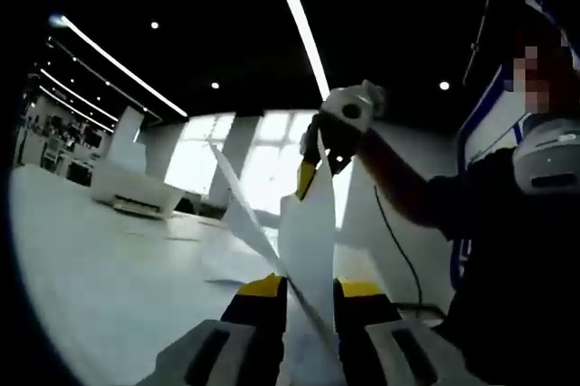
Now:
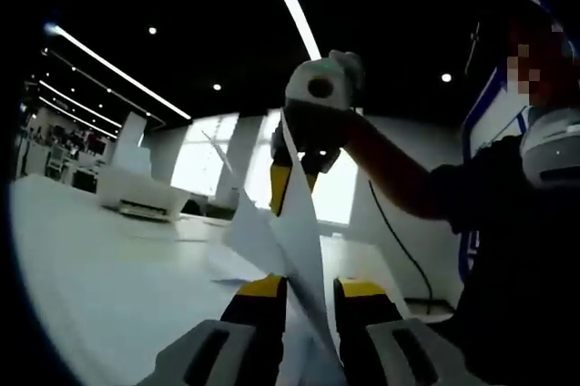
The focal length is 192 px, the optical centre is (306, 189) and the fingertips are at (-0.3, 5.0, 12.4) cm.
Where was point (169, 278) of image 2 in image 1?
[161, 276]
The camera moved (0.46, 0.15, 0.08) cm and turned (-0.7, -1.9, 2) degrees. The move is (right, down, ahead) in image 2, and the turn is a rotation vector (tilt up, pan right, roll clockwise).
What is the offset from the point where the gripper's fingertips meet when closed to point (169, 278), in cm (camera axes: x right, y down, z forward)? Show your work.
Same point in image 1: (161, 276)
Lens distortion: too large to triangulate
Estimated depth ≈ 21.7 cm
Right of the camera ≈ -21.1 cm
Down from the camera ≈ 13.7 cm
Offset = (right, down, depth) - fingertips = (-21.1, 13.7, 21.7) - (-0.3, 5.0, 12.4) = (-20.8, 8.7, 9.3) cm
Between the fingers? no
